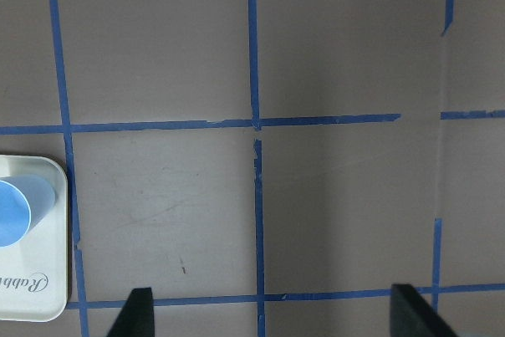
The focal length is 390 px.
(1) How close are the fingertips to the light blue cup, distance-wise?
Solution: 446 mm.
